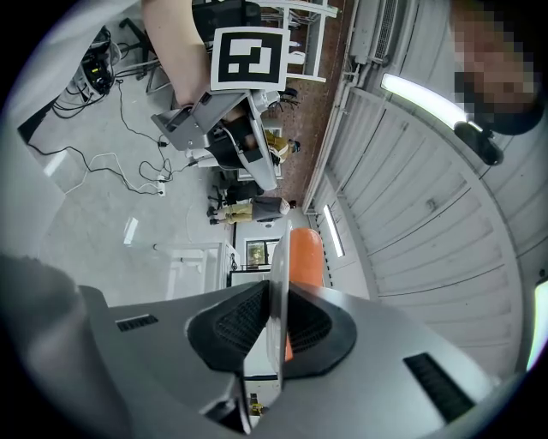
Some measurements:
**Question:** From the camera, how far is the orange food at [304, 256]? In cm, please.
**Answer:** 12 centimeters.

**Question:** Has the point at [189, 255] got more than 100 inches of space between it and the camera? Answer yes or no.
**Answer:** No.

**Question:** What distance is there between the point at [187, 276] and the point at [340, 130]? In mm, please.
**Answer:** The distance is about 3918 millimeters.

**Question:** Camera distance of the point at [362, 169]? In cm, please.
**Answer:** 198 centimeters from the camera.

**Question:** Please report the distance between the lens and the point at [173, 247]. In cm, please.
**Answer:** That's 108 centimeters.

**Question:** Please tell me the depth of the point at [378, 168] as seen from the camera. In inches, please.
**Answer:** 64 inches.

